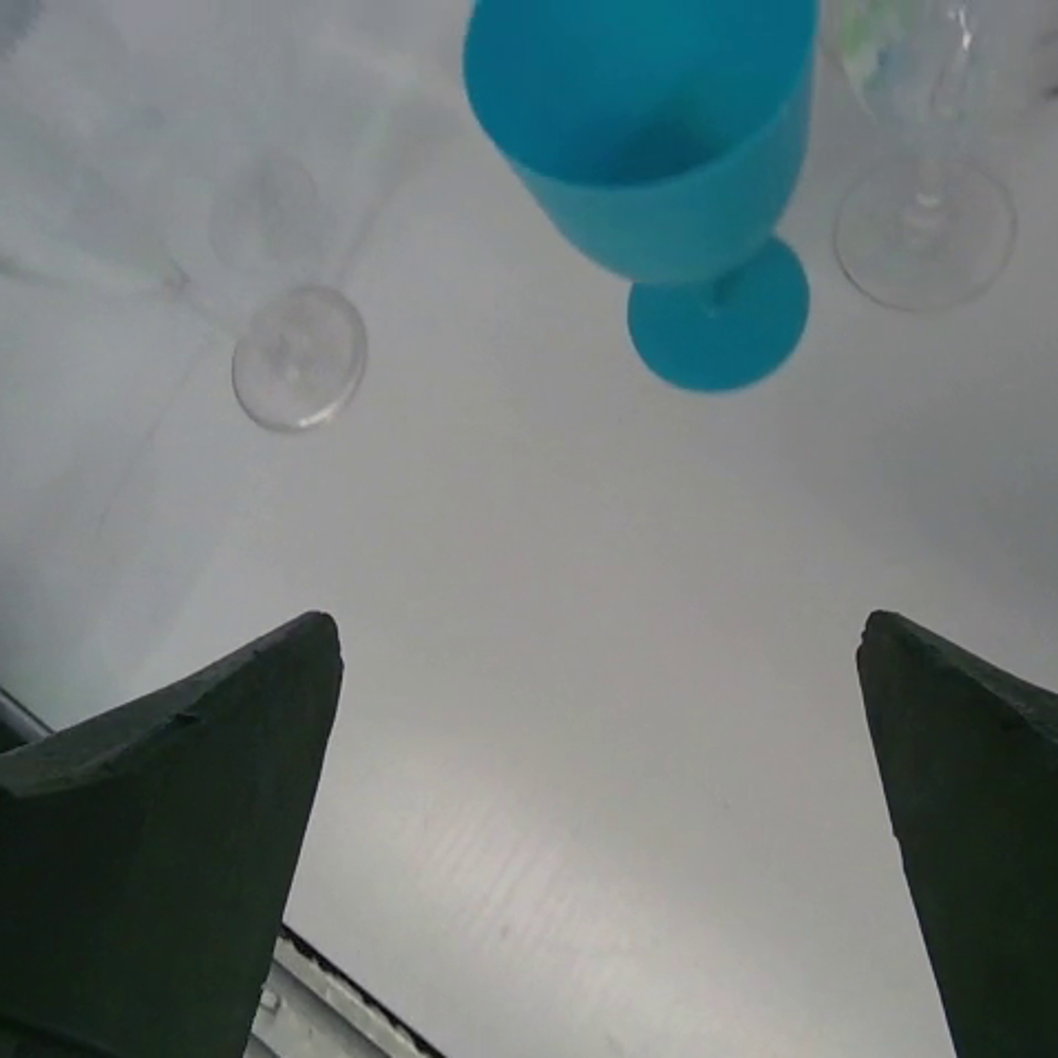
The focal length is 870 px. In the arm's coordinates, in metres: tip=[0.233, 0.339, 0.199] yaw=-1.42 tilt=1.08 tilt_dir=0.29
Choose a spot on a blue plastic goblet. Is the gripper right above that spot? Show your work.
Blue plastic goblet: at (652, 120)
Going straight down, the gripper lands at: (724, 655)
Error right in the image: about -0.003 m
Error up in the image: about 0.147 m
Image right, in the arm's axes = (cos(yaw), sin(yaw)) = (cos(-1.42), sin(-1.42)) = (0.150, -0.989)
Image up, in the arm's axes = (-sin(yaw), cos(yaw)) = (0.989, 0.150)
Move = error right * image right + error up * image up = -0.003 * (0.150, -0.989) + 0.147 * (0.989, 0.150) = (0.145, 0.025) m
Goal = tip + move = (0.233, 0.339) + (0.145, 0.025) = (0.378, 0.364) m
Distance to move = sqrt(0.145^2 + 0.025^2) = 0.147 m
Lined up (within 0.02 m)? 0.147 >= 0.02, so no
